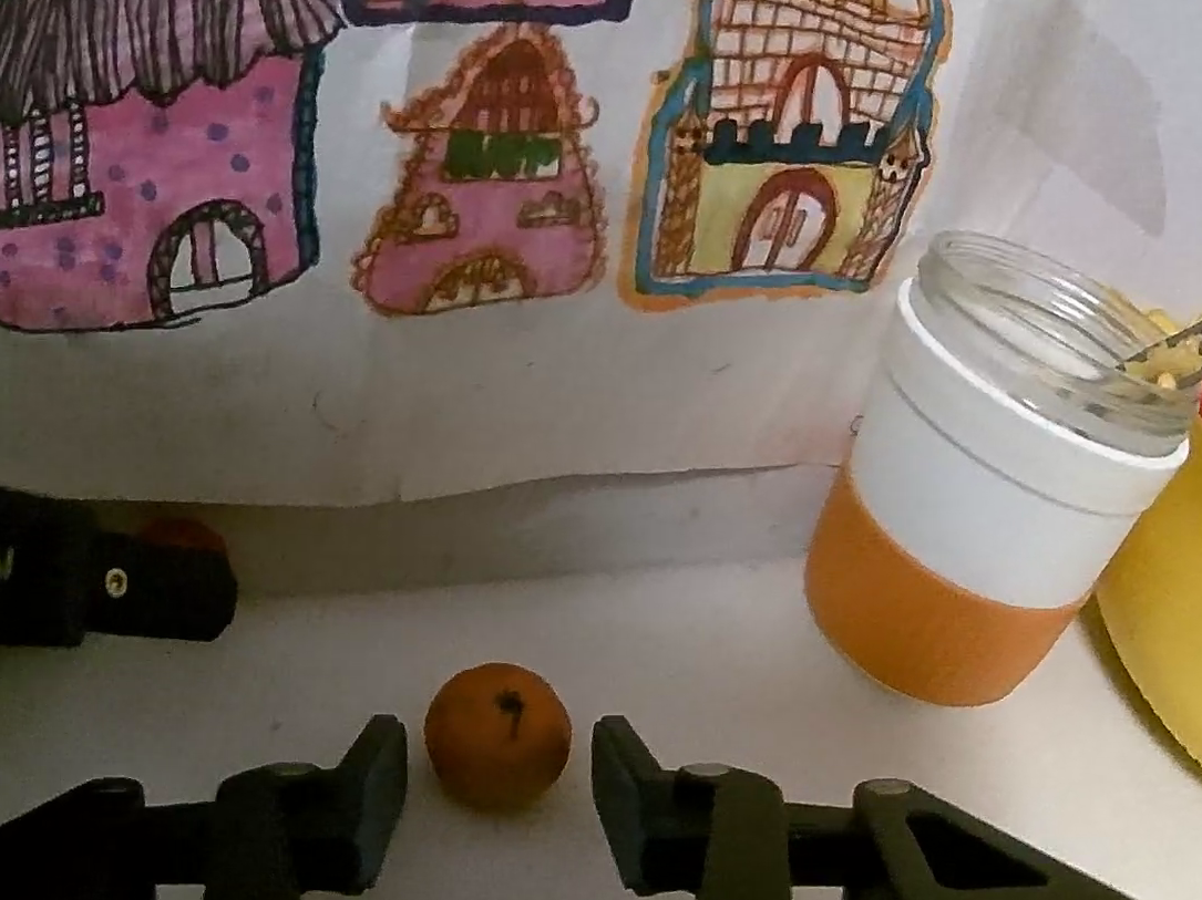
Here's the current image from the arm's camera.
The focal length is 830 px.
Tell me which is smaller in real life, the orange-and-white jar or the orange at pixel (499, 725).
the orange
Pretend the robot grabs the orange-and-white jar and brings it to the orange at pixel (499, 725). Does the gripper carry it left or right in the frame?
left
For reaching the orange at pixel (499, 725), does the orange-and-white jar go up or down in the picture?
down
